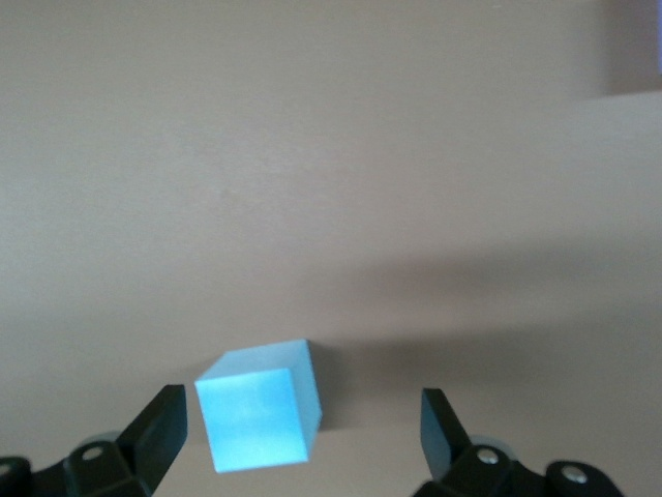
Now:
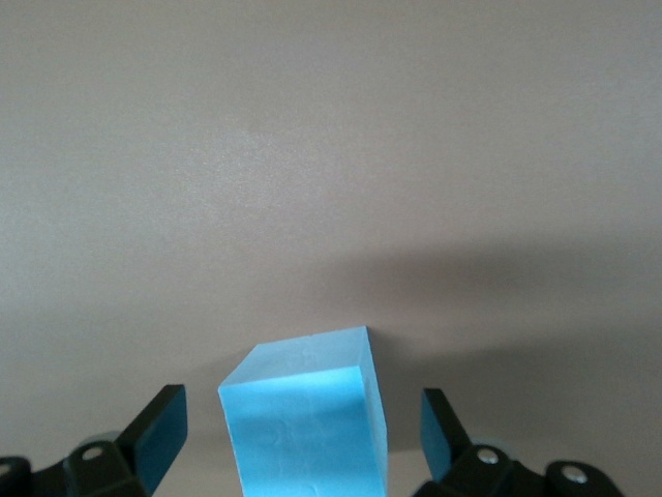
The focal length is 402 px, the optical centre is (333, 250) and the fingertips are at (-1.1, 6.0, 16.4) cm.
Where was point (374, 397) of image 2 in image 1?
[307, 389]
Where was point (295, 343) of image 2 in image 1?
[253, 350]
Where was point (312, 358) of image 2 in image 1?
[262, 362]
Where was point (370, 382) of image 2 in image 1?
[302, 378]
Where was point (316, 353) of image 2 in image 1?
[265, 359]
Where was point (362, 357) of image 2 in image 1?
[297, 361]
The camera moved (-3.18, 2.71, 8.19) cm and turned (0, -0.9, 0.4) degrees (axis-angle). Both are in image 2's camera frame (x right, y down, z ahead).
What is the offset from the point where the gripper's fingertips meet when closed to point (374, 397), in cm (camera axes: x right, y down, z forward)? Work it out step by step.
Same point in image 1: (307, 389)
Lens distortion: small
With the camera's turn undone = (307, 389) rotated by (0, 0.9, -0.4) degrees = (314, 389)
Shift in x = 314 - 374 = -60 px
Pixels from centre = 314 - 333 = -19 px
Depth = (focal length * move right - pixels from centre * move ahead) / shift = (402 * (-3.18) - (-19) * 8.19) / (-60) = (-1278.36 - (-155.61)) / (-60) = -1122.75 / (-60) = 18.7 cm
Right of the camera = (x - centre x) * depth / focal length = (374 - 333) * 18.7 / 402 = 1.9 cm
Down from the camera = (y - centre y) * depth / focal length = (397 - 250) * 18.7 / 402 = 6.8 cm
From the fingertips = (right, down, depth) - fingertips = (1.9, 6.8, 18.7) - (-1.1, 6.0, 16.4) = (3.0, 0.8, 2.3) cm
If I closed now, would that point be between the fingertips? no
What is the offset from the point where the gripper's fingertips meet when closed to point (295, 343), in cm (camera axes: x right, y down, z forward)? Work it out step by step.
Same point in image 1: (253, 350)
Lens distortion: small
With the camera's turn undone = (253, 350) rotated by (0, 0.9, -0.4) degrees = (260, 350)
Shift in x = 260 - 295 = -35 px
Pixels from centre = 260 - 333 = -73 px
Depth = (focal length * move right - pixels from centre * move ahead) / shift = (402 * (-3.18) - (-73) * 8.19) / (-35) = (-1278.36 - (-597.87)) / (-35) = -680.49 / (-35) = 19.4 cm
Right of the camera = (x - centre x) * depth / focal length = (295 - 333) * 19.4 / 402 = -1.8 cm
Down from the camera = (y - centre y) * depth / focal length = (343 - 250) * 19.4 / 402 = 4.5 cm
From the fingertips = (right, down, depth) - fingertips = (-1.8, 4.5, 19.4) - (-1.1, 6.0, 16.4) = (-0.7, -1.5, 3.0) cm
If I closed now, would that point be between the fingertips? no
